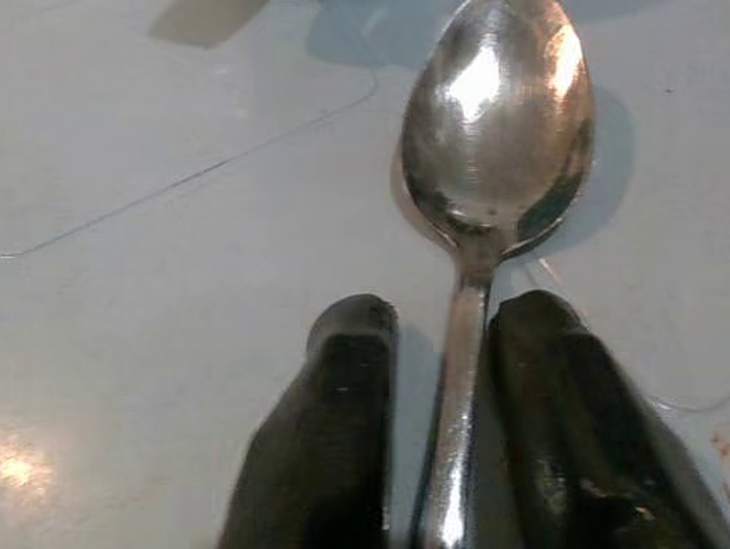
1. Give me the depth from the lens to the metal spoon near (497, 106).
The z-distance from the camera to the metal spoon near (497, 106) is 11.9cm.
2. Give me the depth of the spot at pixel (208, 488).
The z-distance from the camera to the spot at pixel (208, 488) is 9.3cm.
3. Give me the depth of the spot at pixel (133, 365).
The z-distance from the camera to the spot at pixel (133, 365) is 10.8cm.
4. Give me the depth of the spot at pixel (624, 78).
The z-distance from the camera to the spot at pixel (624, 78) is 14.2cm.
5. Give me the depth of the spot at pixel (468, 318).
The z-distance from the camera to the spot at pixel (468, 318) is 10.6cm.
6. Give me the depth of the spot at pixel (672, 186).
The z-distance from the camera to the spot at pixel (672, 186) is 12.0cm.
